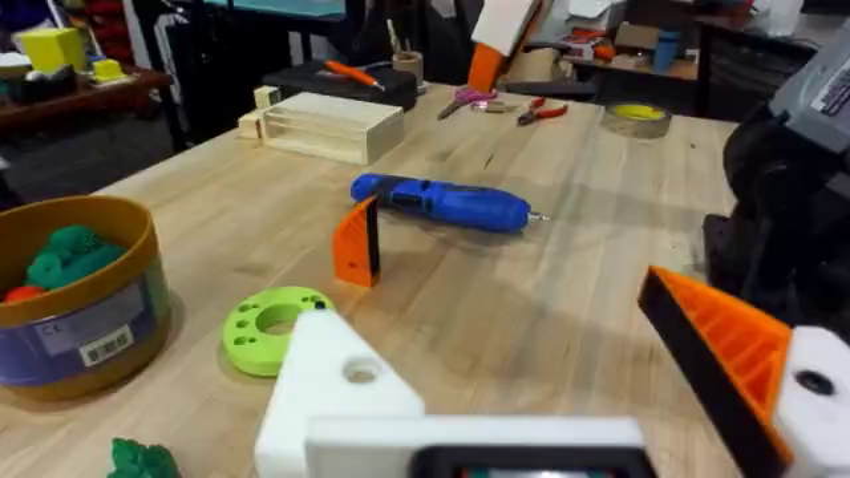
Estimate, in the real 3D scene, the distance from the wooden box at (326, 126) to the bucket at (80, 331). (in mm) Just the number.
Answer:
447
